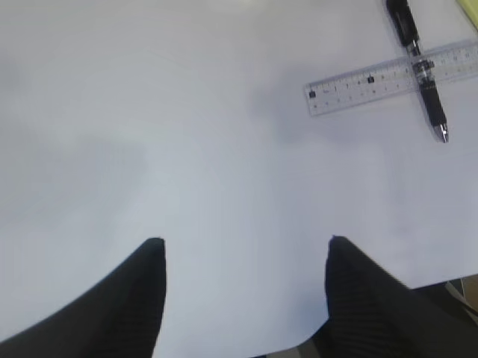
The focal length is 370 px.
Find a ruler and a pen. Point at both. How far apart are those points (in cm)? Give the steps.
Ruler: at (390, 78), depth: about 31.7 cm
Pen: at (423, 81), depth: about 31.5 cm
Gap in the image plane: about 2.7 cm
Depth gap = 31.7 - 31.5 = 0.2 cm
Total distance = sqrt(gap in the image plane^2 + depth gap^2) = sqrt(2.7^2 + 0.2^2) = 2.7 cm
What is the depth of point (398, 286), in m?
0.088
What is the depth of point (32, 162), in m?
0.309
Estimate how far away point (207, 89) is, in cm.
31.5
